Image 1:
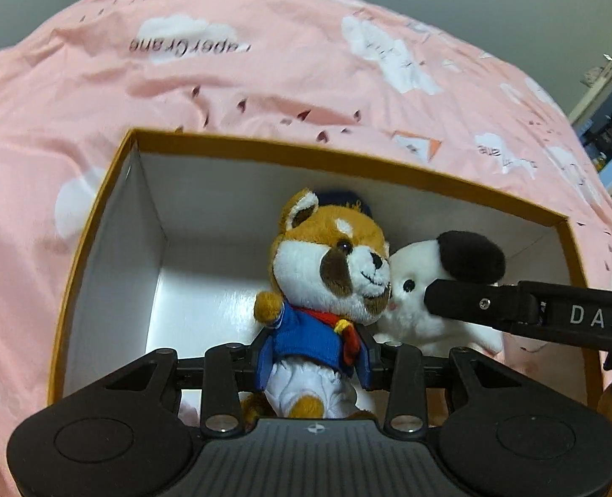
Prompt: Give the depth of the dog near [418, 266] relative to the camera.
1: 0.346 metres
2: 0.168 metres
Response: 2: 0.168 metres

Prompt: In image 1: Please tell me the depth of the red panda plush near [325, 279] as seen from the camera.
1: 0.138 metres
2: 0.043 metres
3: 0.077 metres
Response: 1: 0.138 metres

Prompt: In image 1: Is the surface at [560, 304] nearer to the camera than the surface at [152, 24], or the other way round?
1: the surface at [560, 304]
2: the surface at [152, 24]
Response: 1: the surface at [560, 304]

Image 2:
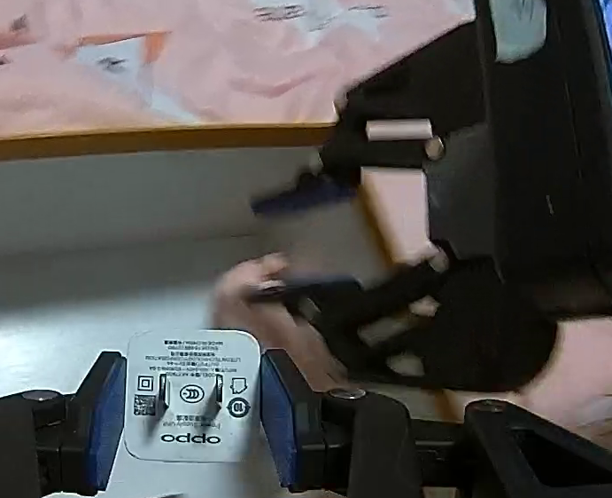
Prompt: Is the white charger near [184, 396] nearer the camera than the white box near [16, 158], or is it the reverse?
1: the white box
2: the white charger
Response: 2: the white charger

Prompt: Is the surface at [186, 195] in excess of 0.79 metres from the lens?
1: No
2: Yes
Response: 1: No

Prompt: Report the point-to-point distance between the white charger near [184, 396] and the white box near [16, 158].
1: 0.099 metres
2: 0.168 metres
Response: 2: 0.168 metres

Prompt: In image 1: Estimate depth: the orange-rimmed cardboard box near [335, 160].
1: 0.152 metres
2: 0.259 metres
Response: 1: 0.152 metres

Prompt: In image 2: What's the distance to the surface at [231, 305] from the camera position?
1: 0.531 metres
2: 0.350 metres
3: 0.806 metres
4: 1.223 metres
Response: 2: 0.350 metres

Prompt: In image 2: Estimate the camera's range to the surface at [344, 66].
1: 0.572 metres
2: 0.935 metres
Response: 1: 0.572 metres

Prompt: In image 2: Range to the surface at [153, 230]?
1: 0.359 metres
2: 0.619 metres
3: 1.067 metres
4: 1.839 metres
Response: 1: 0.359 metres

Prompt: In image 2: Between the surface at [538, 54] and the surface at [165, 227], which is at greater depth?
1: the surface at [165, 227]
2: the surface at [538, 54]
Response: 1: the surface at [165, 227]

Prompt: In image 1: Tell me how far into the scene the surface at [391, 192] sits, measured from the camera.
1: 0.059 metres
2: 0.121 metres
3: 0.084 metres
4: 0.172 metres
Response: 4: 0.172 metres

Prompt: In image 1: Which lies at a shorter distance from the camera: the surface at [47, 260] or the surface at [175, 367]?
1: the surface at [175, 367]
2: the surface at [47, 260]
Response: 1: the surface at [175, 367]

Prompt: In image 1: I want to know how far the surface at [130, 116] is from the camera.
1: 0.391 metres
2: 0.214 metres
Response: 2: 0.214 metres

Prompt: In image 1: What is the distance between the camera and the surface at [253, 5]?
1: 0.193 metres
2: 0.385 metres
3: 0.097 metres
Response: 2: 0.385 metres

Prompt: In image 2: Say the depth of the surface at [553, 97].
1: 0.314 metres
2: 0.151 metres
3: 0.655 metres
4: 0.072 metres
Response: 2: 0.151 metres

